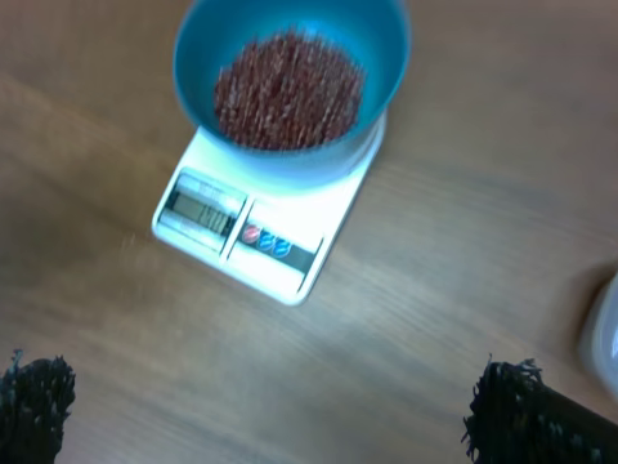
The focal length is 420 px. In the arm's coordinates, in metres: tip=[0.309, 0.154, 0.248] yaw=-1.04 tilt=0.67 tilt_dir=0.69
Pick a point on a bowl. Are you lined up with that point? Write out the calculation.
Bowl: pixel (603, 348)
Spot straight below the gripper: (317, 345)
Error right in the image ≈ 0.174 m
Error up in the image ≈ 0.001 m
Image right, in the arm's axes = (cos(yaw), sin(yaw)) = (cos(-1.04), sin(-1.04)) = (0.506, -0.862)
Image up, in the arm's axes = (-sin(yaw), cos(yaw)) = (0.862, 0.506)
Move = error right × image right + error up × image up = 0.174 × (0.506, -0.862) + 0.001 × (0.862, 0.506) = (0.089, -0.149) m
Target = tip + move = (0.309, 0.154) + (0.089, -0.149) = (0.398, 0.005) m
Length of the move = √(0.089² + (-0.149)²) = 0.174 m
Lined up (within 0.02 m)? 0.174 ≥ 0.02, so no
